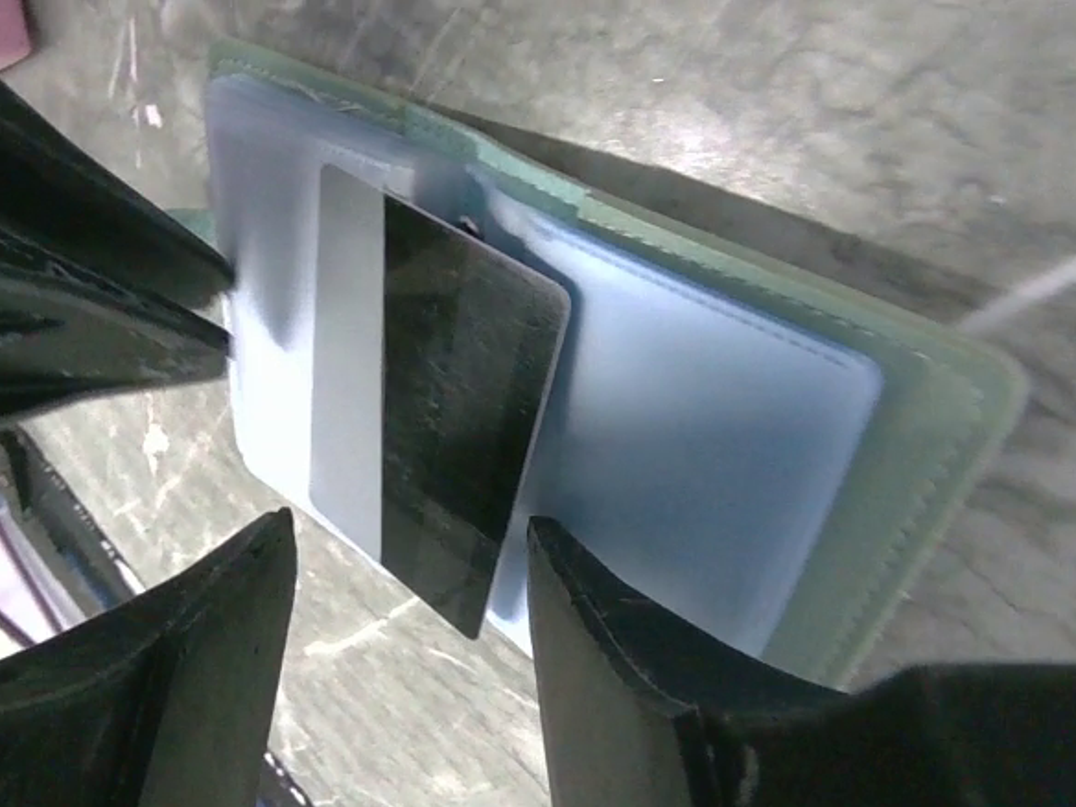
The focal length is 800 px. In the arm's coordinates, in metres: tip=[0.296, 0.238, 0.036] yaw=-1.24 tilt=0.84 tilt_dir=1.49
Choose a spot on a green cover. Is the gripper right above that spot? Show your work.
Green cover: pixel (953, 398)
Spot straight below the gripper: (447, 507)
Offset right in the picture ≈ 0.071 m
Offset up in the picture ≈ 0.047 m
Picture right, in the arm's axes = (cos(yaw), sin(yaw)) = (cos(-1.24), sin(-1.24)) = (0.325, -0.946)
Picture up, in the arm's axes = (-sin(yaw), cos(yaw)) = (0.946, 0.325)
Move = offset right * picture right + offset up * picture up = 0.071 * (0.325, -0.946) + 0.047 * (0.946, 0.325) = (0.068, -0.052) m
Goal = tip + move = (0.296, 0.238) + (0.068, -0.052) = (0.364, 0.186) m
Distance to move = sqrt(0.068^2 + (-0.052)^2) = 0.086 m
Lined up (within 0.02 m)? 0.086 >= 0.02, so no
